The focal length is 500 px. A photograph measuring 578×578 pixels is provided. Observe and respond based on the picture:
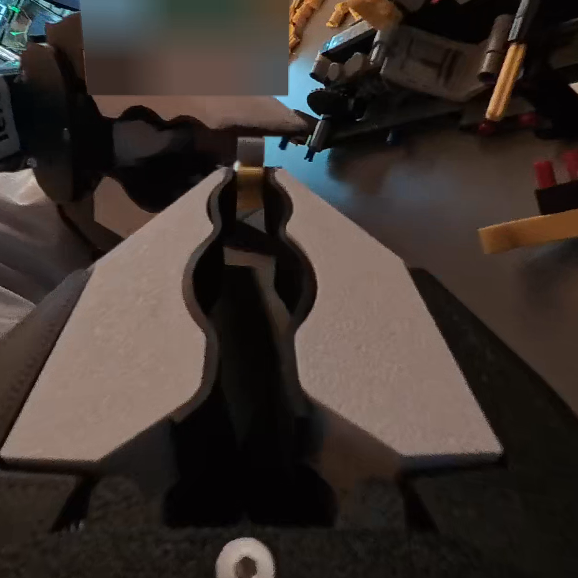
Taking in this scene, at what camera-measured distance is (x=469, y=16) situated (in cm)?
17.6

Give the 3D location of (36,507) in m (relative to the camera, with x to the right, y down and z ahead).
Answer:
(-0.030, 0.025, 0.061)

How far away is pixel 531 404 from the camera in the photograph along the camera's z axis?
0.248 feet

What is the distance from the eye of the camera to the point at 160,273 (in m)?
0.09

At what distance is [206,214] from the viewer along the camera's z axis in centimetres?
10.9

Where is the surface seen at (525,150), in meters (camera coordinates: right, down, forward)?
(0.082, -0.051, 0.176)

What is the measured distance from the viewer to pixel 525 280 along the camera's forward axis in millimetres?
161

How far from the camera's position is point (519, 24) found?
5.49 inches

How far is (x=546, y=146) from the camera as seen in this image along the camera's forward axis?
171 mm

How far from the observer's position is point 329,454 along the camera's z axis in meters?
0.07

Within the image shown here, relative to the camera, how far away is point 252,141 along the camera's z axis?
0.453ft
